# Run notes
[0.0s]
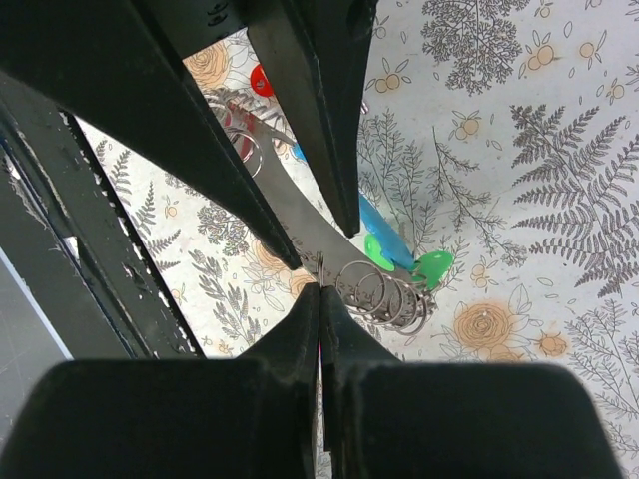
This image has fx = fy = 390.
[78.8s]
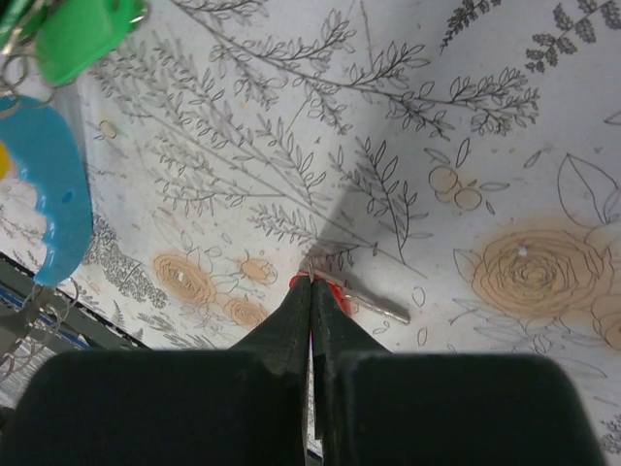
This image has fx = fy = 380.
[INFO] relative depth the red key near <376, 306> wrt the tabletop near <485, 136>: 5.8 centimeters
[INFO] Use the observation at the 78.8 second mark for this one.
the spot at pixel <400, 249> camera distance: 14.4 centimeters
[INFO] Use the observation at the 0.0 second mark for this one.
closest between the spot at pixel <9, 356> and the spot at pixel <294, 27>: The spot at pixel <294, 27>
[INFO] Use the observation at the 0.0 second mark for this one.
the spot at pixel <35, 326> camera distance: 36.4 centimeters
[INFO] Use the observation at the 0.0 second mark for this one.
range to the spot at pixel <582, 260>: 28.0 centimeters
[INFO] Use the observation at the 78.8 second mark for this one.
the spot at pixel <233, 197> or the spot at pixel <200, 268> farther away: The spot at pixel <200, 268>
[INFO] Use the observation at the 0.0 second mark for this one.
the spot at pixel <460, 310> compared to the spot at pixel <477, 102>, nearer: The spot at pixel <477, 102>
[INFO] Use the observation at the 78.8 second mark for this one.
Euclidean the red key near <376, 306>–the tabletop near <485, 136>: 8.6 centimeters
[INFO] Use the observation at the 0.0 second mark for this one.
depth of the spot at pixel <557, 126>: 25.5 centimeters
